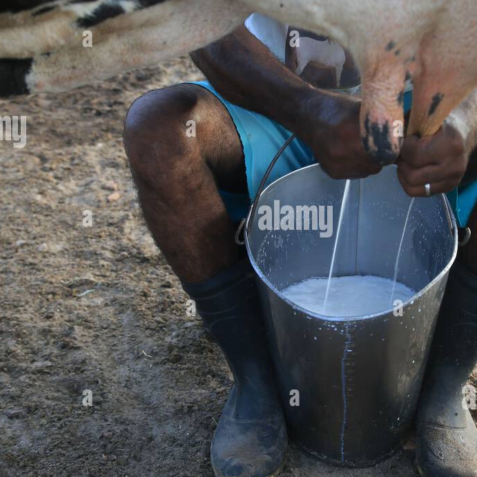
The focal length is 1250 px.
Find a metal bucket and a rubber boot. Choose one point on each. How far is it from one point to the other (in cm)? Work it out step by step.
Metal bucket: pixel (361, 351), depth ~ 156.4 cm
Rubber boot: pixel (448, 381), depth ~ 174.5 cm
Gap in the image plane ~ 14.3 cm
Depth gap = 174.5 - 156.4 = 18.1 cm
Distance = sqrt(gap in the image plane**2 + depth gap**2) = sqrt(14.3**2 + 18.1**2) = 23.1 cm
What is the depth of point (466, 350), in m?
1.745
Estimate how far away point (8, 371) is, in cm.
184.7
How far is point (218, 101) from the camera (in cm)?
169.1
